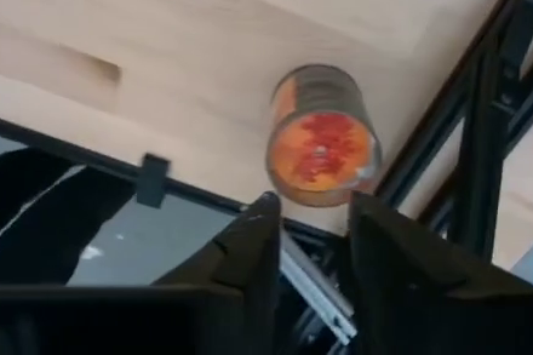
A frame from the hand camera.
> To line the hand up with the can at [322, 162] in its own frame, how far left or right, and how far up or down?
Move the gripper 0.02 meters right and 0.06 meters down.
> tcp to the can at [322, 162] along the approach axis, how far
Around 0.16 meters to go.
